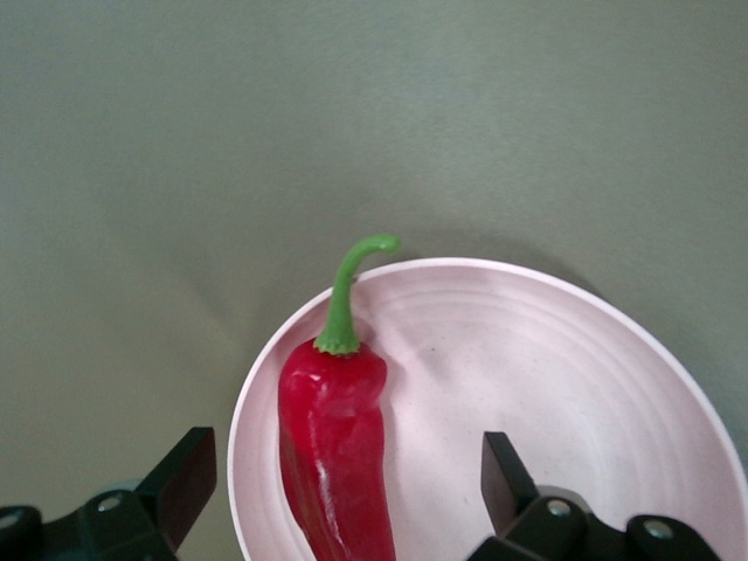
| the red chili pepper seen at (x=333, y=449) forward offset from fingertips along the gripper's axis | 0.006 m. |
